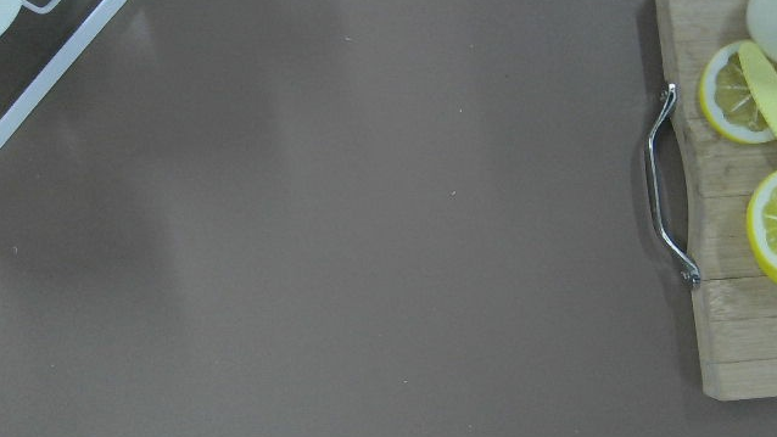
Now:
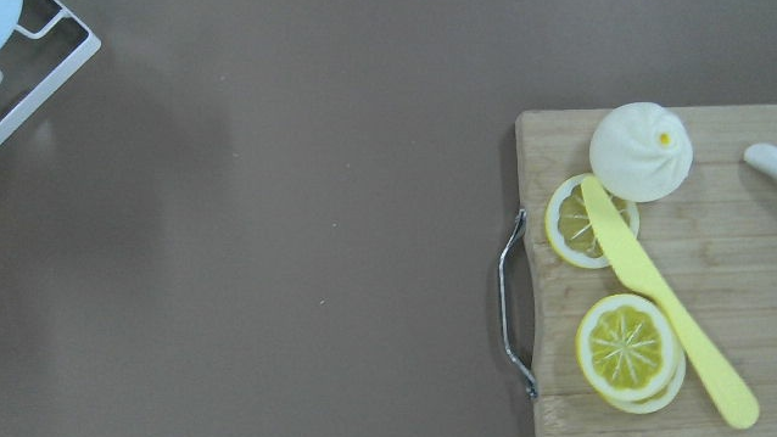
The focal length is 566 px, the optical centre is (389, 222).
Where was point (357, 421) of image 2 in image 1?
[501, 318]
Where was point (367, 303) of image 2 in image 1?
[503, 193]
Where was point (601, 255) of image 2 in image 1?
[764, 127]
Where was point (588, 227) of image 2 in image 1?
[749, 98]
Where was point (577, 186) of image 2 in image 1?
[734, 55]
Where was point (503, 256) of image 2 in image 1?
[652, 135]
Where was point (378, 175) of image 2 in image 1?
[506, 55]
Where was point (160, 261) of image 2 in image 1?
[276, 156]
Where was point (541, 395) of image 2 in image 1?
[705, 280]
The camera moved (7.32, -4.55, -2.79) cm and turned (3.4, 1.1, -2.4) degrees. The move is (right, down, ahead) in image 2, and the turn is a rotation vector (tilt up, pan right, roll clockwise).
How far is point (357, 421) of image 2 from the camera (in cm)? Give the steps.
In image 1: (501, 318)
Lens distortion: small
Without the rotation = (501, 318) rotated by (-3.4, -1.1, 2.4) degrees = (486, 357)
Shift in x = 486 - 357 = 129 px
Pixels from centre = 486 - 389 = 97 px
Depth = (focal length * move right - pixels from centre * move ahead) / shift = (566 * 7.32 - 97 * (-2.79)) / 129 = (4143.12 - (-270.63)) / 129 = 4413.75 / 129 = 34.2 cm
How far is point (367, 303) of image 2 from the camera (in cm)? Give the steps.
In image 1: (503, 193)
Lens distortion: small
Without the rotation = (503, 193) rotated by (-3.4, -1.1, 2.4) degrees = (492, 231)
Shift in x = 492 - 367 = 125 px
Pixels from centre = 492 - 389 = 103 px
Depth = (focal length * move right - pixels from centre * move ahead) / shift = (566 * 7.32 - 103 * (-2.79)) / 125 = (4143.12 - (-287.37)) / 125 = 4430.49 / 125 = 35.4 cm
